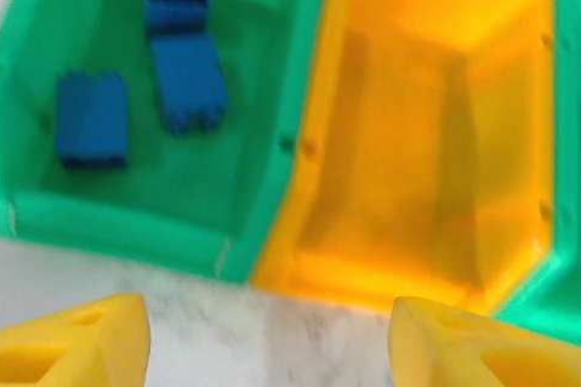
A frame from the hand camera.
Is the green bin at pixel 13,212 leftward or rightward of the gripper?
Left, that's it.
Along the approach axis only, how far from the fingertips to the green bin at pixel 13,212 in centimetres?
That'd be 9.2 centimeters.
